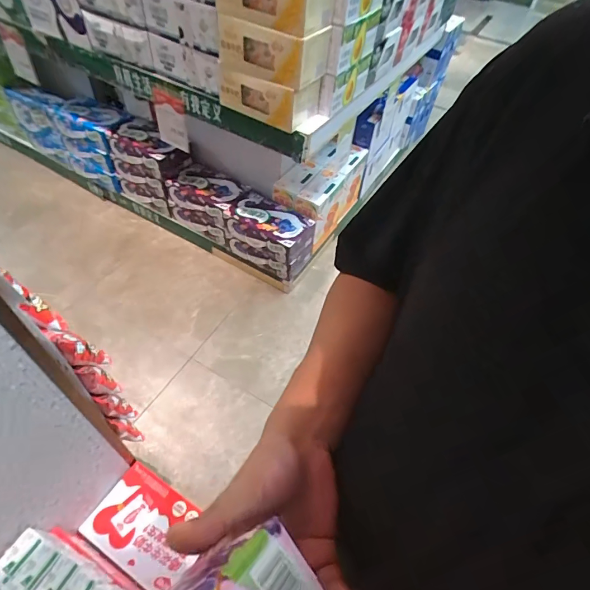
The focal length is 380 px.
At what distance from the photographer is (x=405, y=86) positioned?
5.955ft

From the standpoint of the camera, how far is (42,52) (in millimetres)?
1560

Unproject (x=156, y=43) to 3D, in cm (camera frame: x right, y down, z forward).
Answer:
(-41.9, -75.8, 115.7)

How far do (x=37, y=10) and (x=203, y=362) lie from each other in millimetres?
1420

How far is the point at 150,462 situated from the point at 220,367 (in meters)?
0.404

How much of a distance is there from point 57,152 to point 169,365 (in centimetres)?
123.5

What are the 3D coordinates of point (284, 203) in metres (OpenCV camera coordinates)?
(-0.044, -0.376, 1.578)

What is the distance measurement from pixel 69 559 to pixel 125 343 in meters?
0.888

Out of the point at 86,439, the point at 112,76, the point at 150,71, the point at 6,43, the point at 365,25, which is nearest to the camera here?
the point at 86,439

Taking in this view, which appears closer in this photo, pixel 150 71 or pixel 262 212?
pixel 150 71

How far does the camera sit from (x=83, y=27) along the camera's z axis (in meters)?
1.321

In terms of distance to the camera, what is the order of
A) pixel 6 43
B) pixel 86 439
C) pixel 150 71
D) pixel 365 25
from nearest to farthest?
1. pixel 86 439
2. pixel 365 25
3. pixel 150 71
4. pixel 6 43

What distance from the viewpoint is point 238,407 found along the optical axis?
143.2 centimetres

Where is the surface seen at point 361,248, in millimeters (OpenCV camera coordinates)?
(69, -48, 395)

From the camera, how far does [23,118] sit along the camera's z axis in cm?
191.9

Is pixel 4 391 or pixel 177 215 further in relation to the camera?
pixel 177 215

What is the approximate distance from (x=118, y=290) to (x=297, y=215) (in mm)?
843

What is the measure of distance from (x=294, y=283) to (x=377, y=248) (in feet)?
4.508

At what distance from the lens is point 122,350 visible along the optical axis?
1472 millimetres

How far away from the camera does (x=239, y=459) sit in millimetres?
1208

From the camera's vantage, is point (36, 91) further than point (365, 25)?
Yes

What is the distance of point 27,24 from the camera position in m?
1.458

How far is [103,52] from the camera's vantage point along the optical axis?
4.393 ft
